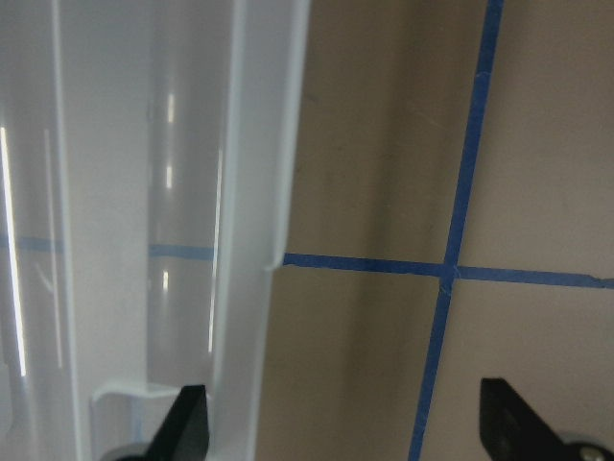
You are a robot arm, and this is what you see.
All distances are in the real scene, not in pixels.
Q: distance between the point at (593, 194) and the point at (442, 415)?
~20.6 cm
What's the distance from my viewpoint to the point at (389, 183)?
~30.6 cm
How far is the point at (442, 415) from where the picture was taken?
~36.4 cm
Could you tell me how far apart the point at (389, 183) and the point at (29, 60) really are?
~24.5 cm
